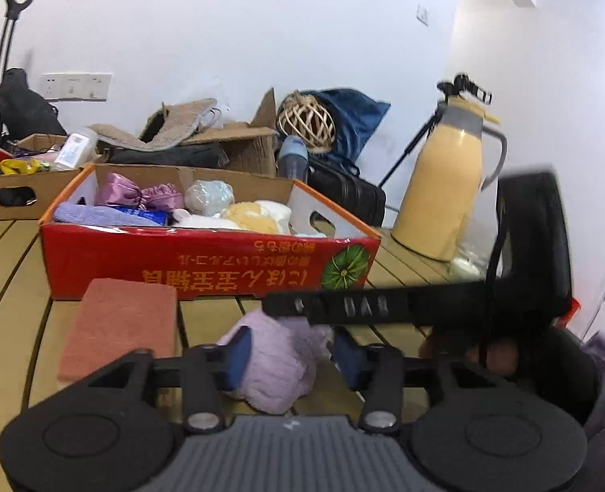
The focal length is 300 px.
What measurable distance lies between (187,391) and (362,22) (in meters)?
1.289

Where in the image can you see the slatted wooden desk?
(9, 294)

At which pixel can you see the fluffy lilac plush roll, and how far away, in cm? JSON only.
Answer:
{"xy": [280, 363], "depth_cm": 14.3}

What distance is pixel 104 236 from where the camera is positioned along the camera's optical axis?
0.186m

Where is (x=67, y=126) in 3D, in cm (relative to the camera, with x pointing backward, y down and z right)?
(-66.8, -38.4, -72.2)

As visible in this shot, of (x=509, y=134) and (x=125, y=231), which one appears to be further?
(x=509, y=134)

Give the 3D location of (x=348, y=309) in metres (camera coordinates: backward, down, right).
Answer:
(-0.142, 0.030, 0.022)

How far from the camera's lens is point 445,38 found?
1.114 metres

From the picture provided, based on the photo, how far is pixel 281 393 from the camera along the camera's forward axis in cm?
14.0

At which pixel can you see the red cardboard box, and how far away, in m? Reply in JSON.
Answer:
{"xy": [199, 265], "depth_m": 0.234}

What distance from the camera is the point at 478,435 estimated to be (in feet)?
0.152

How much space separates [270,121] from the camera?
0.669 meters

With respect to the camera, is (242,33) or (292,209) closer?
(292,209)

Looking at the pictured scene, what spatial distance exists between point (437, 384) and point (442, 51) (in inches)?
63.04

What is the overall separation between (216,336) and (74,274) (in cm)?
12.6

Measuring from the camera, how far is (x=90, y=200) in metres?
0.305

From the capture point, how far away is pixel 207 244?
227mm

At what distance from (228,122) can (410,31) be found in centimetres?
93.4

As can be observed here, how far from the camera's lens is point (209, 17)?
2.358ft

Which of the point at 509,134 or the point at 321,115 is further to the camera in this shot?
the point at 509,134
